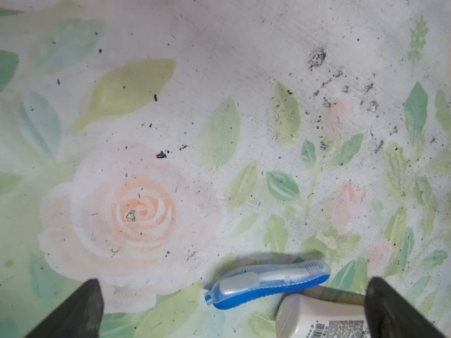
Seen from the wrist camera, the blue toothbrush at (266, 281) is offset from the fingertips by 0.023 m right.
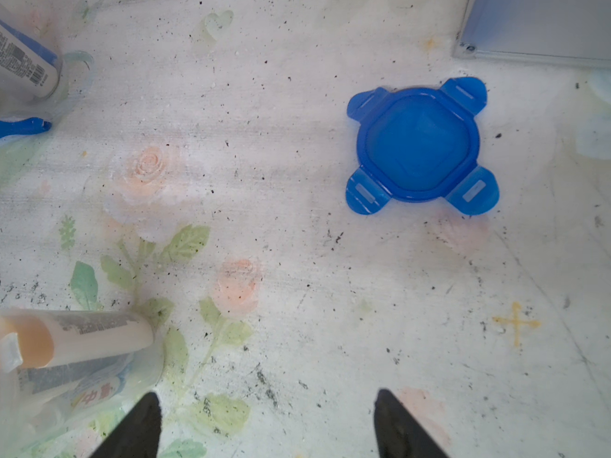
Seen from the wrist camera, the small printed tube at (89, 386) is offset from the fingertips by 0.121 m left.
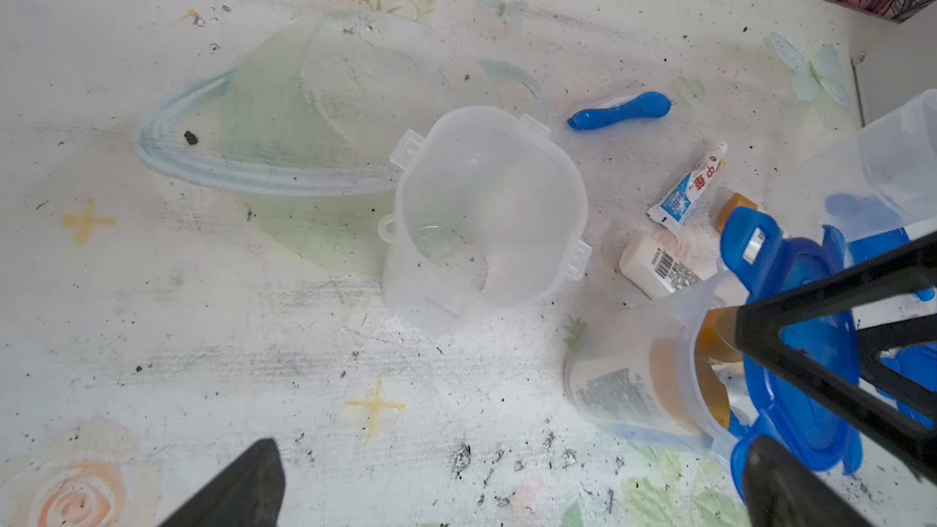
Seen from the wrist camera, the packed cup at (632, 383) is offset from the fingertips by 0.056 m right.
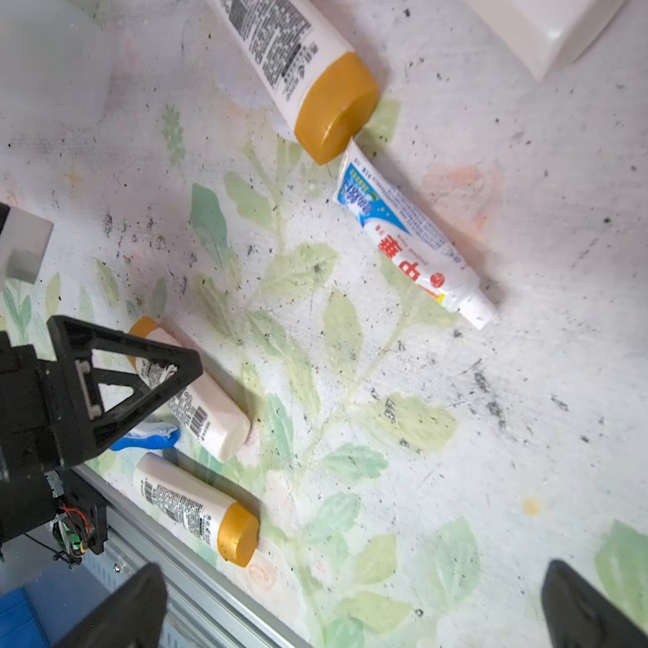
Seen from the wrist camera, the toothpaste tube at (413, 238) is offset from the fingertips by 0.027 m right.
